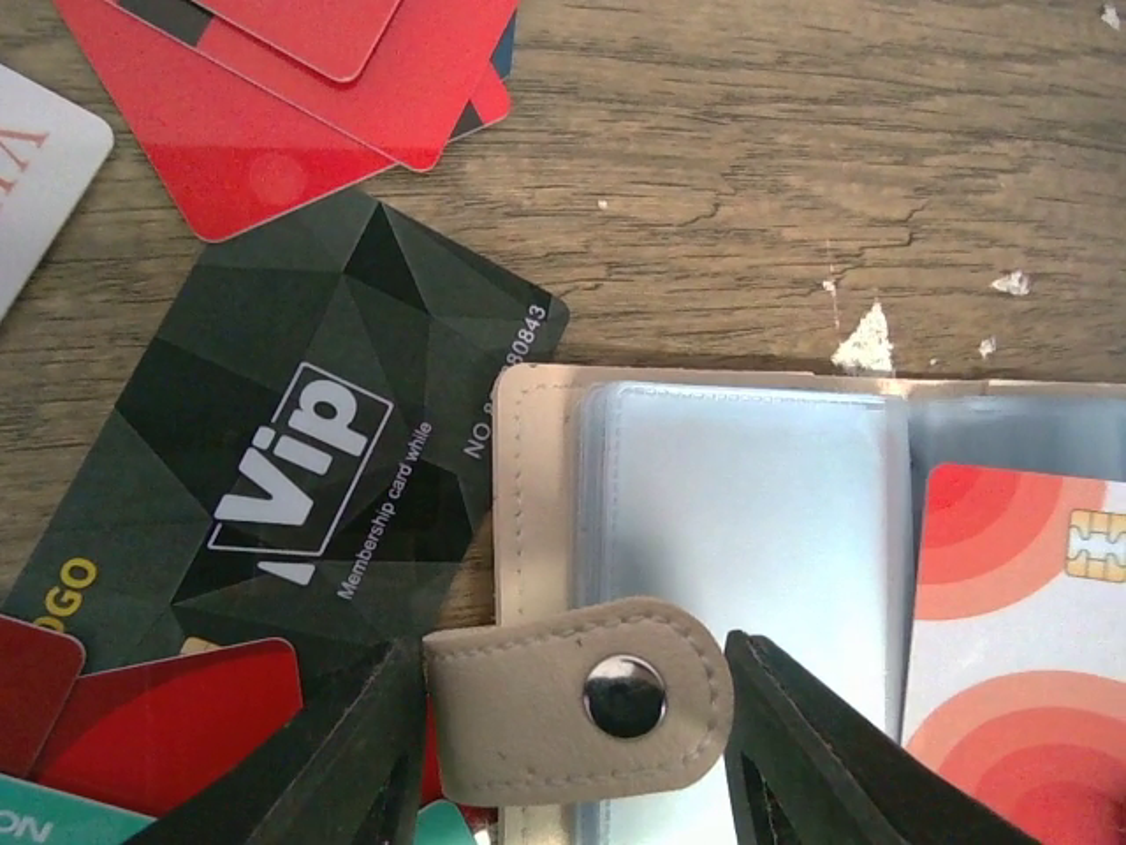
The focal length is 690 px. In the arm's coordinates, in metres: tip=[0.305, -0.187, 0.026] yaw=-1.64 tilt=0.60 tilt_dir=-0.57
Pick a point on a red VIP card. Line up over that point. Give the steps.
Red VIP card: at (41, 661)
Spot straight below the gripper: (574, 679)
Error right in the image ~ -0.069 m
Error up in the image ~ 0.003 m
Image right, in the arm's axes = (cos(yaw), sin(yaw)) = (cos(-1.64), sin(-1.64)) = (-0.069, -0.998)
Image up, in the arm's axes = (-sin(yaw), cos(yaw)) = (0.998, -0.069)
Move = error right * image right + error up * image up = -0.069 * (-0.069, -0.998) + 0.003 * (0.998, -0.069) = (0.008, 0.069) m
Goal = tip + move = (0.305, -0.187) + (0.008, 0.069) = (0.313, -0.118) m
Length of the move = sqrt(0.008**2 + 0.069**2) = 0.069 m
Lined up before moving (within 0.02 m)? 0.069 >= 0.02, so no
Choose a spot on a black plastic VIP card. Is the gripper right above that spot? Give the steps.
Black plastic VIP card: at (284, 479)
Spot straight below the gripper: (574, 679)
Error right in the image ~ -0.040 m
Error up in the image ~ 0.027 m
Image right, in the arm's axes = (cos(yaw), sin(yaw)) = (cos(-1.64), sin(-1.64)) = (-0.069, -0.998)
Image up, in the arm's axes = (-sin(yaw), cos(yaw)) = (0.998, -0.069)
Move = error right * image right + error up * image up = -0.040 * (-0.069, -0.998) + 0.027 * (0.998, -0.069) = (0.030, 0.038) m
Goal = tip + move = (0.305, -0.187) + (0.030, 0.038) = (0.335, -0.149) m
Length of the move = sqrt(0.030**2 + 0.038**2) = 0.048 m
Lined up (within 0.02 m)? 0.048 >= 0.02, so no
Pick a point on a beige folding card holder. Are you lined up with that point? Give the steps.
Beige folding card holder: at (537, 396)
Spot straight below the gripper: (574, 679)
Error right in the image ~ -0.002 m
Error up in the image ~ 0.041 m
Image right, in the arm's axes = (cos(yaw), sin(yaw)) = (cos(-1.64), sin(-1.64)) = (-0.069, -0.998)
Image up, in the arm's axes = (-sin(yaw), cos(yaw)) = (0.998, -0.069)
Move = error right * image right + error up * image up = -0.002 * (-0.069, -0.998) + 0.041 * (0.998, -0.069) = (0.041, -0.001) m
Goal = tip + move = (0.305, -0.187) + (0.041, -0.001) = (0.346, -0.188) m
Length of the move = sqrt(0.041**2 + (-0.001)**2) = 0.041 m
Lined up (within 0.02 m)? 0.041 >= 0.02, so no
